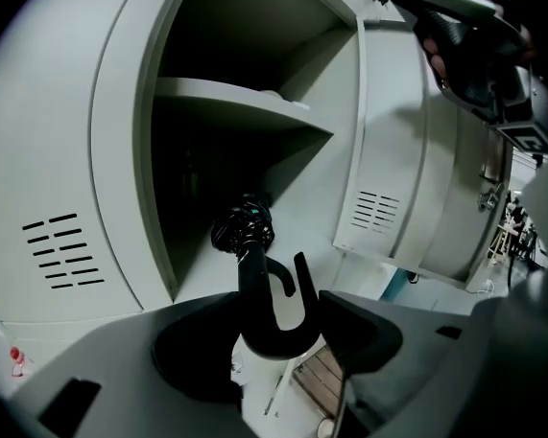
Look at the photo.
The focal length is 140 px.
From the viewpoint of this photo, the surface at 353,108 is 18.5 centimeters away.
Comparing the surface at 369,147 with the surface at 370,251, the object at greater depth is the surface at 370,251.
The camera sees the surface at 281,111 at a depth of 17.2 centimeters.
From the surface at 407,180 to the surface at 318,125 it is 16.4 centimeters.
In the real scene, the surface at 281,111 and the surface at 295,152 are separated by 15.2 centimeters, point to point.
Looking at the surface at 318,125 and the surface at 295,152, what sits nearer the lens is the surface at 318,125.
